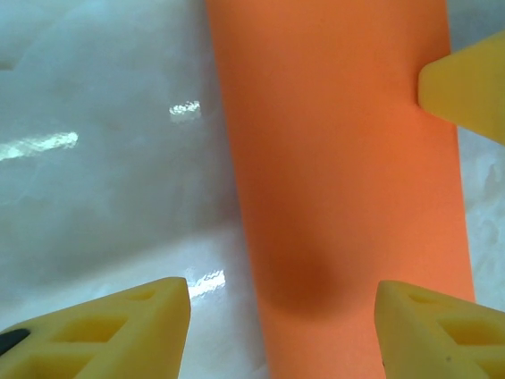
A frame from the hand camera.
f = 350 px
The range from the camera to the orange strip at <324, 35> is 4 inches.
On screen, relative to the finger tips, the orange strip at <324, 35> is higher.
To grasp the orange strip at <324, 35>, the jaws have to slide right.
